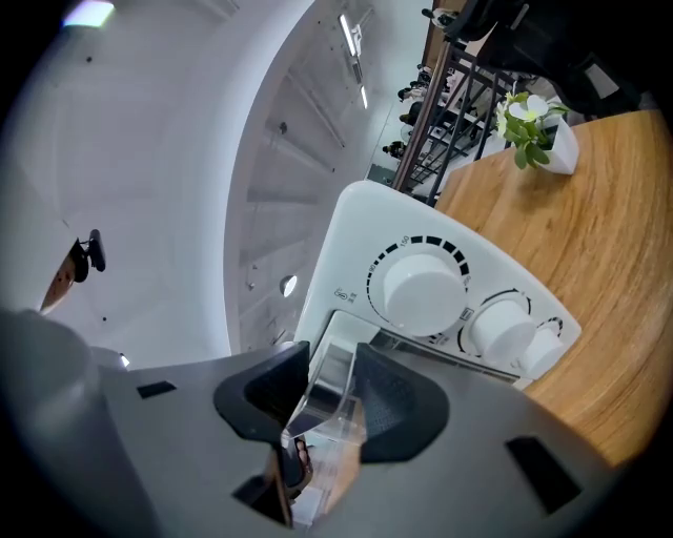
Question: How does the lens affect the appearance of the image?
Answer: Wide-angle fisheye distortion with dark corners.

Question: does the camera sit more than 0.1 m from the spot at pixel (407, 212)
(yes/no)
Answer: No

Question: I want to know how far the spot at pixel (454, 246) is from the camera. I need it in meters. Number only.
Answer: 0.062

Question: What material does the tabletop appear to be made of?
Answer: The tabletop appears to be made of wood or a wood-effect material.

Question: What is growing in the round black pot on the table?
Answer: The pot is in fact white and angular rather than round and black, and it holds green leaves with pale flowers.

Question: Estimate the depth separation of the spot at pixel (468, 210) relative to the spot at pixel (379, 221). I need it in meters. Number only.
Answer: 0.327

Question: Of the white knobs located at (424, 286) and the spot at pixel (220, 187), which one is farther from the camera?
Answer: spot at pixel (220, 187)

